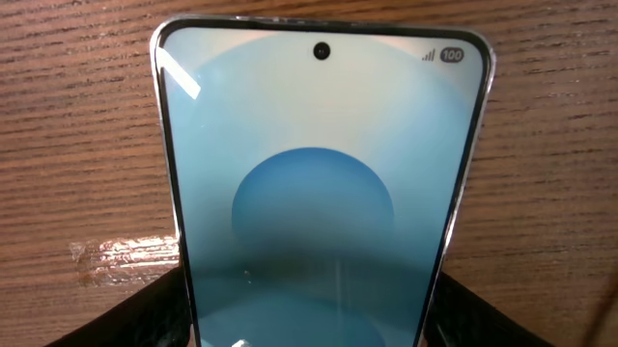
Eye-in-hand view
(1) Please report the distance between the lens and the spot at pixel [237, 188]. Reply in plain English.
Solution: The spot at pixel [237, 188] lies at roughly 2.9 inches from the camera.
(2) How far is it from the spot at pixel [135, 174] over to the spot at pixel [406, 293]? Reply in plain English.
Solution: The spot at pixel [406, 293] lies at a distance from the spot at pixel [135, 174] of about 3.2 inches.
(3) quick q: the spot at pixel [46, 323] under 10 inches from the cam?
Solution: Yep.
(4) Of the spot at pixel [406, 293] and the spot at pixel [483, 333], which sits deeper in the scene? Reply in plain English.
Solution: Seen from the camera, of the spot at pixel [406, 293] and the spot at pixel [483, 333] the further one is the spot at pixel [406, 293].
